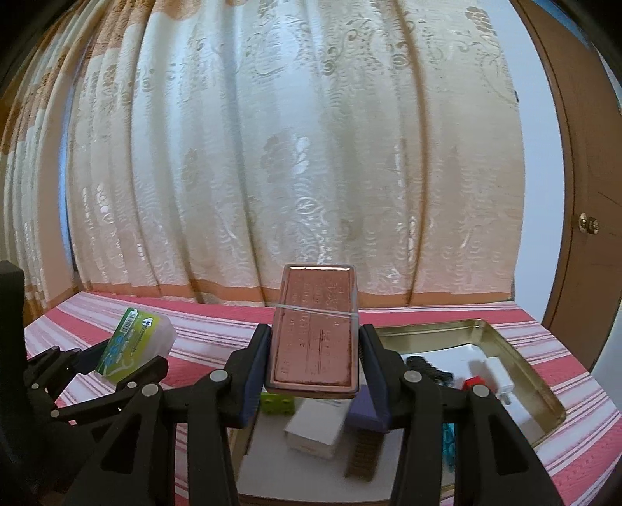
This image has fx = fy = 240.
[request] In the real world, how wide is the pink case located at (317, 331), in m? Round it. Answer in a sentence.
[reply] The true width of the pink case located at (317, 331) is 0.04 m.
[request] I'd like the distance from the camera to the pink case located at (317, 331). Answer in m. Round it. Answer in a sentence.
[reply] The pink case located at (317, 331) sits 0.11 m from the camera.
